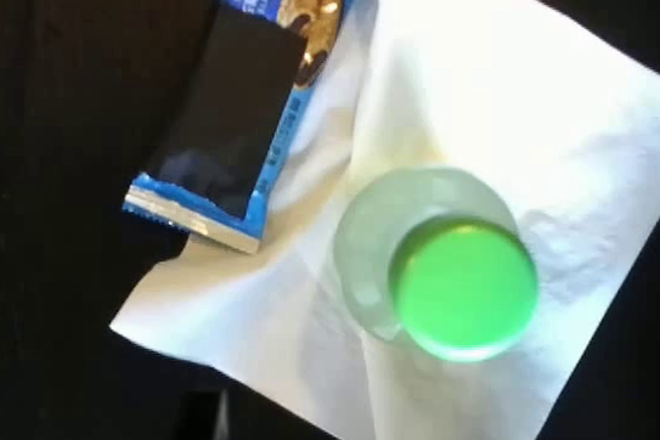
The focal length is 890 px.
- object width the green cap: 0.025 metres.
- distance from camera to the green cap: 0.154 metres.
